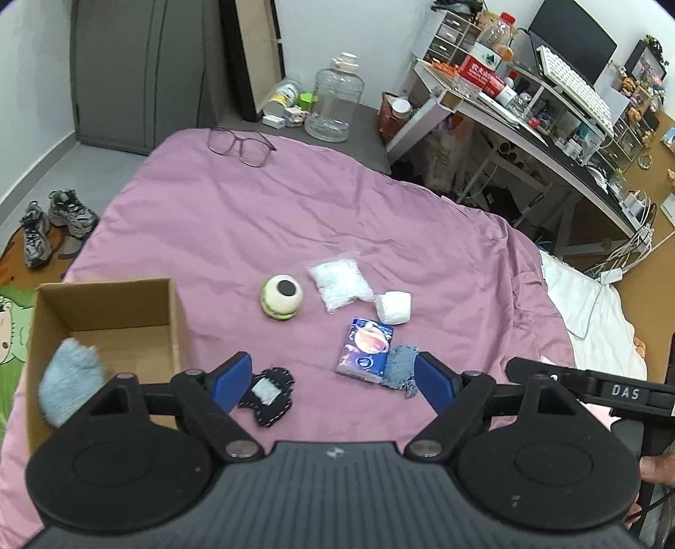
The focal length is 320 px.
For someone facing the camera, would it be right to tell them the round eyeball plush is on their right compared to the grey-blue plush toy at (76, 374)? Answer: no
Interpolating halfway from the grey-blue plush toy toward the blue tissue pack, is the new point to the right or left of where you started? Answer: right
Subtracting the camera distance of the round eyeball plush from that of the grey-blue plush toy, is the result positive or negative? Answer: negative
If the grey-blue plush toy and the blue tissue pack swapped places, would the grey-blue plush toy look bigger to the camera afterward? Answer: no
